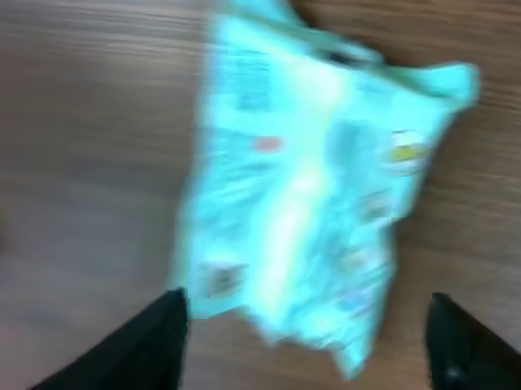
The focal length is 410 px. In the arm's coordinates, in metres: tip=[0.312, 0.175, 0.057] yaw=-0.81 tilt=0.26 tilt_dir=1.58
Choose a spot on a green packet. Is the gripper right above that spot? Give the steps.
Green packet: pixel (325, 122)
Spot straight below the gripper: (326, 250)
Error right in the image ≈ -0.001 m
Error up in the image ≈ 0.040 m
Image right, in the arm's axes = (cos(yaw), sin(yaw)) = (cos(-0.81), sin(-0.81)) = (0.689, -0.724)
Image up, in the arm's axes = (-sin(yaw), cos(yaw)) = (0.724, 0.689)
Move = error right · image right + error up · image up = -0.001 · (0.689, -0.724) + 0.040 · (0.724, 0.689) = (0.028, 0.028) m
New position = tip + move = (0.312, 0.175) + (0.028, 0.028) = (0.340, 0.203) m
Distance to move = √(0.028² + 0.028²) = 0.040 m
Lined up (within 0.02 m)? 0.040 ≥ 0.02, so no
